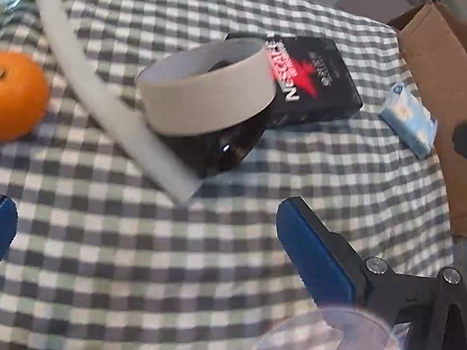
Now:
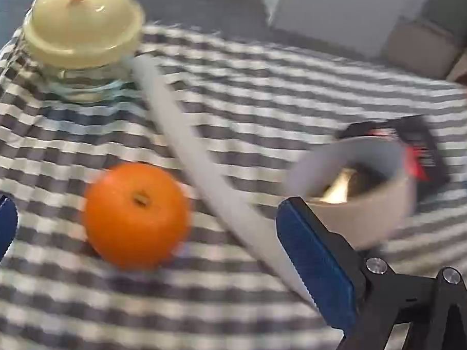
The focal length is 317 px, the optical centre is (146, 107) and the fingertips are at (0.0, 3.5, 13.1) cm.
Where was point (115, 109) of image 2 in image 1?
[11, 17]
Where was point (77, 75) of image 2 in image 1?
out of view
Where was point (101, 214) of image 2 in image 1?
out of view
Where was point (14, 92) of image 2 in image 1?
out of view
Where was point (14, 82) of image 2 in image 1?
out of view
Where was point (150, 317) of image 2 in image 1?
[11, 187]
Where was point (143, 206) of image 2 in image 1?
out of view
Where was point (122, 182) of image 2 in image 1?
out of view
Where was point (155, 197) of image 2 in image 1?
[11, 71]
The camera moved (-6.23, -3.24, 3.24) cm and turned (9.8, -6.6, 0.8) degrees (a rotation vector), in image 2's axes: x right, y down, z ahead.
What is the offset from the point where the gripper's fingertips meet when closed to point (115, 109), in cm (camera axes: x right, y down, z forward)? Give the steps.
Same point in image 1: (11, 17)
Lens distortion: too large to triangulate
Depth ≈ 22.8 cm
Right of the camera = (x − centre x) × depth ÷ focal length = (115 − 146) × 22.8 ÷ 317 = -2.2 cm
Down from the camera = (y − centre y) × depth ÷ focal length = (109 − 107) × 22.8 ÷ 317 = 0.1 cm
From the fingertips = (right, down, depth) − fingertips = (-2.2, 0.1, 22.8) − (0.0, 3.5, 13.1) = (-2.2, -3.4, 9.7) cm
Is that point where the fingertips would close? no
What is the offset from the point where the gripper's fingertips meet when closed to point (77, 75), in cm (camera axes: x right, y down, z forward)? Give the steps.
Same point in image 1: out of view, so can't triangulate
Depth ≈ 20.7 cm
Right of the camera = (x − centre x) × depth ÷ focal length = (77 − 146) × 20.7 ÷ 317 = -4.5 cm
Down from the camera = (y − centre y) × depth ÷ focal length = (75 − 107) × 20.7 ÷ 317 = -2.1 cm
From the fingertips = (right, down, depth) − fingertips = (-4.5, -2.1, 20.7) − (0.0, 3.5, 13.1) = (-4.5, -5.6, 7.6) cm
Is that point where the fingertips would close? no
